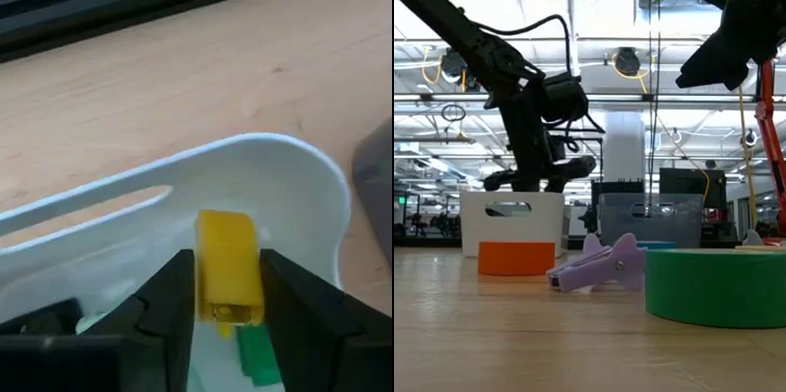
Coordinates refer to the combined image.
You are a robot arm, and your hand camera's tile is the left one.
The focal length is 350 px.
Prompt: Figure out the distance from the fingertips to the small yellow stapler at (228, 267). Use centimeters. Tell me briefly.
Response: The small yellow stapler at (228, 267) lies roughly 1.0 centimeters from the fingertips.

